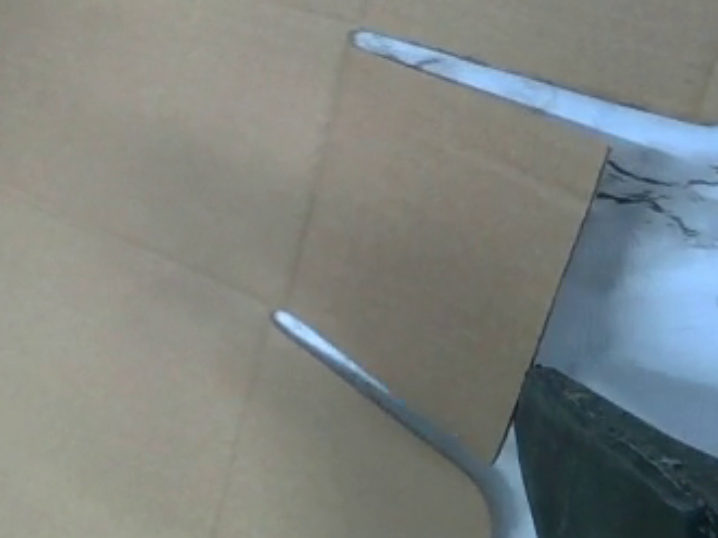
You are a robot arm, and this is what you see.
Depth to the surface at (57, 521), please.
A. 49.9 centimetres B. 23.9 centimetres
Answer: B. 23.9 centimetres
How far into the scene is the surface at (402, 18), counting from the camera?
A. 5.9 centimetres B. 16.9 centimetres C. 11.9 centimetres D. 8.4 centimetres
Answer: B. 16.9 centimetres
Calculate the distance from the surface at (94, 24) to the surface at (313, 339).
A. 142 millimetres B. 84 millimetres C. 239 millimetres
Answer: B. 84 millimetres
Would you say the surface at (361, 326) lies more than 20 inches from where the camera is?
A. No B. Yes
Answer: A. No
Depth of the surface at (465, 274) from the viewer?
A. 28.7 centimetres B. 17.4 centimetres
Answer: B. 17.4 centimetres
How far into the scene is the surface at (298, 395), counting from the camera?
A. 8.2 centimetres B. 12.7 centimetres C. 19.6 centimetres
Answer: C. 19.6 centimetres
